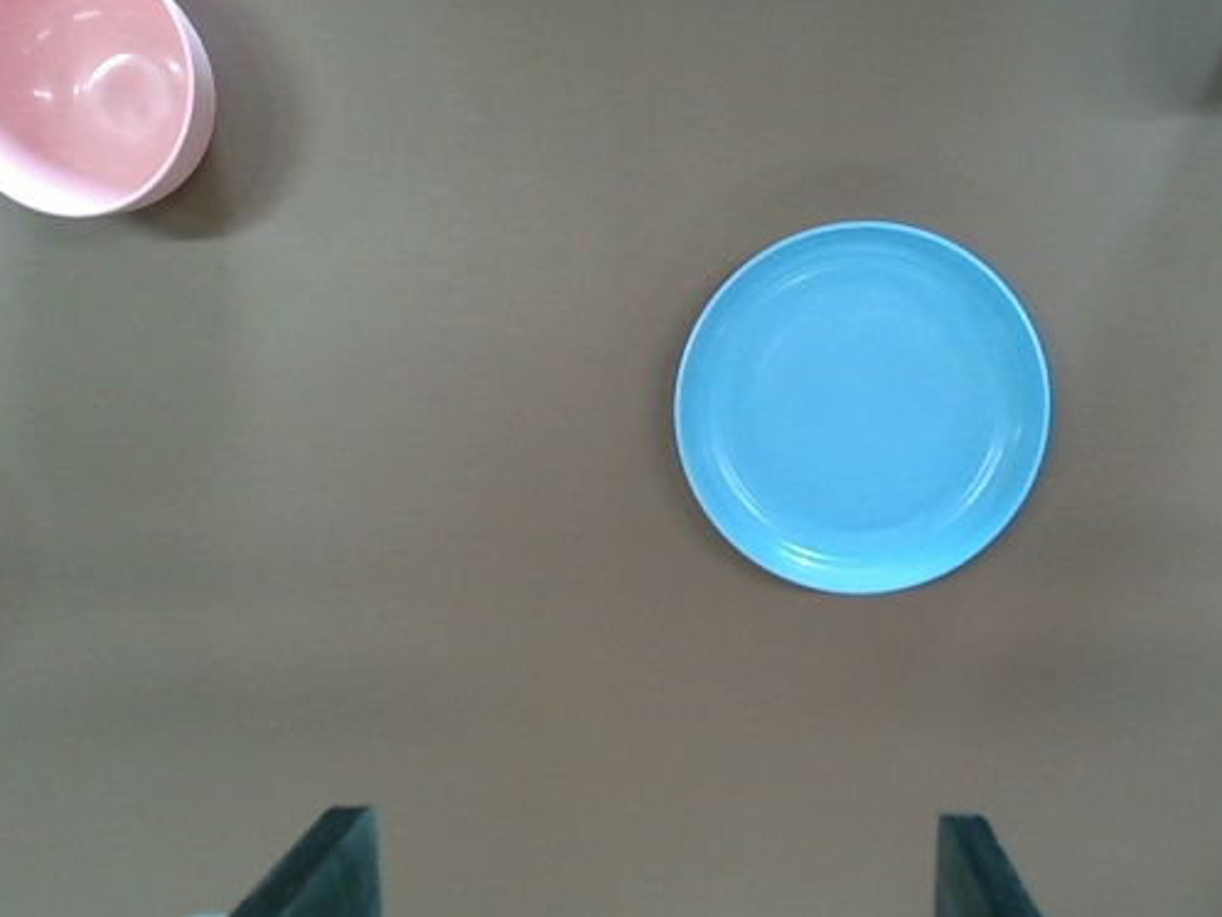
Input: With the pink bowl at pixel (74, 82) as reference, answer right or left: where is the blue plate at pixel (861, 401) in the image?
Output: right
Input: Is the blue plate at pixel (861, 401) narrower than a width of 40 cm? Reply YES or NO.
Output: YES
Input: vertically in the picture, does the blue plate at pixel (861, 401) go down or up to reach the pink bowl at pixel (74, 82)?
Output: up
